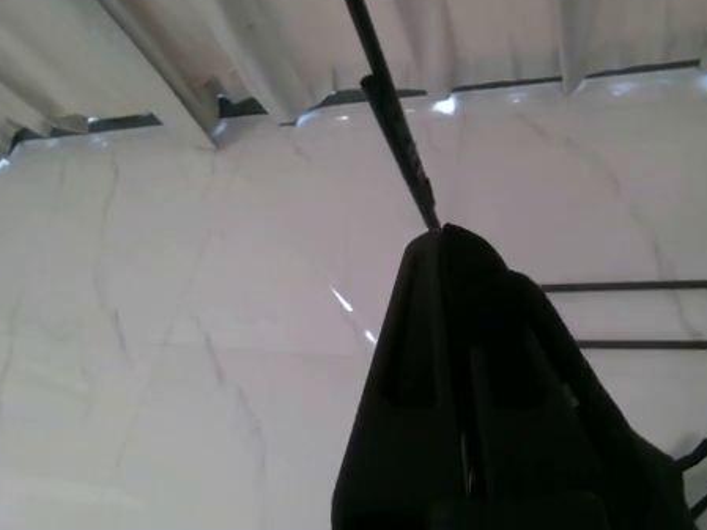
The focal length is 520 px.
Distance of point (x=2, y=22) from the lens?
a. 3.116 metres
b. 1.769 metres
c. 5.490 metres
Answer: b.
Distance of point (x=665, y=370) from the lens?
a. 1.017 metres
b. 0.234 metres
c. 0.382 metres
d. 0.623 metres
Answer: a.
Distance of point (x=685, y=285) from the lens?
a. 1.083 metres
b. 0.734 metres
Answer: a.
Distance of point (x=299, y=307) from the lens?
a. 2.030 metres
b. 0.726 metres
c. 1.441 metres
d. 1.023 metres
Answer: c.
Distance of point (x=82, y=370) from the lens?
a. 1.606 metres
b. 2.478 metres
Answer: a.
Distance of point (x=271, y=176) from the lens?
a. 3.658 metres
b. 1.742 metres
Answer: b.
